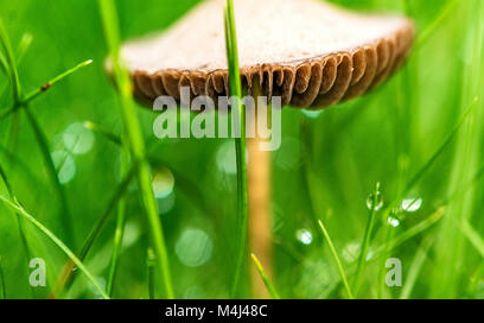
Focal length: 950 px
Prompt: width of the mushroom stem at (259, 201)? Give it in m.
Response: Just about 0.002 m.

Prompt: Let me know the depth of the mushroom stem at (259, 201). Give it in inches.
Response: 3.6 in, roughly.

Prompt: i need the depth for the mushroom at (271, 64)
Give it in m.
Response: Looks like 0.077 m.

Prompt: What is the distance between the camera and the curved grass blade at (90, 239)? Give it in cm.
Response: 7.9 cm, roughly.

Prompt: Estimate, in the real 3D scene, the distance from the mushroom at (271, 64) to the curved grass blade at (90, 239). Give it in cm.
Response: Just about 2.1 cm.

